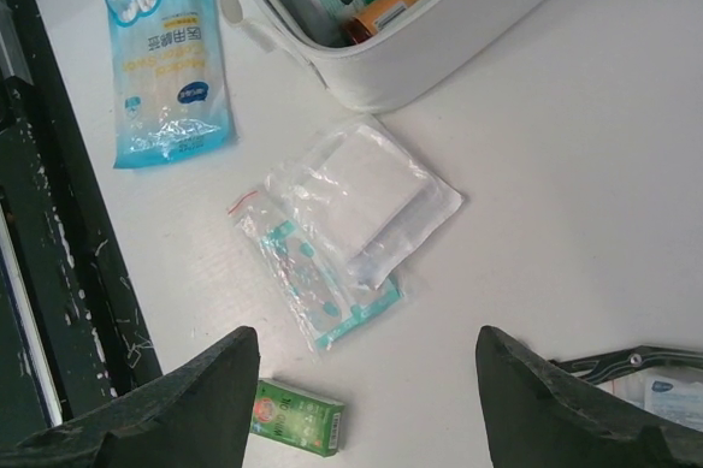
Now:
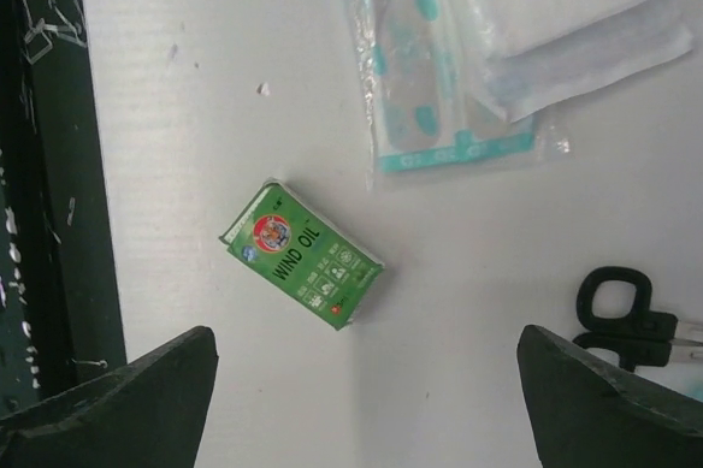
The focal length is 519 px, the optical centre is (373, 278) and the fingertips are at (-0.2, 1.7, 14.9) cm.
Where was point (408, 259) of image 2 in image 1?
[357, 395]
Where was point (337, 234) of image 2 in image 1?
[303, 395]
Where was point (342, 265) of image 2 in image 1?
[309, 413]
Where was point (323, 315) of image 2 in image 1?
[311, 450]
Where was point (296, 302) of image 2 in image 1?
[292, 447]
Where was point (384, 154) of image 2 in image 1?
[317, 338]
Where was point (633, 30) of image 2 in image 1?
[424, 207]
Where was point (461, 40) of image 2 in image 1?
[330, 259]
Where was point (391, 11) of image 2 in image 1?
[290, 260]
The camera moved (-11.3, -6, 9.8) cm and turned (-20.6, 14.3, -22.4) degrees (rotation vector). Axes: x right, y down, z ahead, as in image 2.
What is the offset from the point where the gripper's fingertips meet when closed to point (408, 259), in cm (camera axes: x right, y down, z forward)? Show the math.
Match in image 1: (357, 395)
Lens distortion: small
With the camera's turn undone = (357, 395) rotated by (20.6, -14.3, 22.4) degrees = (218, 169)
Shift in x = 218 - 408 = -190 px
Pixels from centre = 218 - 373 = -155 px
Depth = (focal length * move right - pixels from centre * move ahead) / shift = (519 * (-11.3) - (-155) * 9.8) / (-190) = (-5864.7 - (-1519)) / (-190) = -4345.7 / (-190) = 22.9 cm
Right of the camera = (x - centre x) * depth / focal length = (408 - 373) * 22.9 / 519 = 1.5 cm
Down from the camera = (y - centre y) * depth / focal length = (259 - 278) * 22.9 / 519 = -0.8 cm
From the fingertips = (right, down, depth) - fingertips = (1.5, -0.8, 22.9) - (-0.2, 1.7, 14.9) = (1.7, -2.5, 8.0) cm
If I closed now, would that point be between the fingertips? no
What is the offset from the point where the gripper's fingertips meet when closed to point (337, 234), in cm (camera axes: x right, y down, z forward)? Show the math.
Match in image 1: (303, 395)
Lens distortion: small
With the camera's turn undone = (303, 395) rotated by (20.6, -14.3, 22.4) degrees = (161, 147)
Shift in x = 161 - 337 = -176 px
Pixels from centre = 161 - 373 = -212 px
Depth = (focal length * move right - pixels from centre * move ahead) / shift = (519 * (-11.3) - (-212) * 9.8) / (-176) = (-5864.7 - (-2077.6)) / (-176) = -3787.1 / (-176) = 21.5 cm
Right of the camera = (x - centre x) * depth / focal length = (337 - 373) * 21.5 / 519 = -1.5 cm
Down from the camera = (y - centre y) * depth / focal length = (234 - 278) * 21.5 / 519 = -1.8 cm
From the fingertips = (right, down, depth) - fingertips = (-1.5, -1.8, 21.5) - (-0.2, 1.7, 14.9) = (-1.3, -3.5, 6.6) cm
If I closed now, would that point be between the fingertips? no
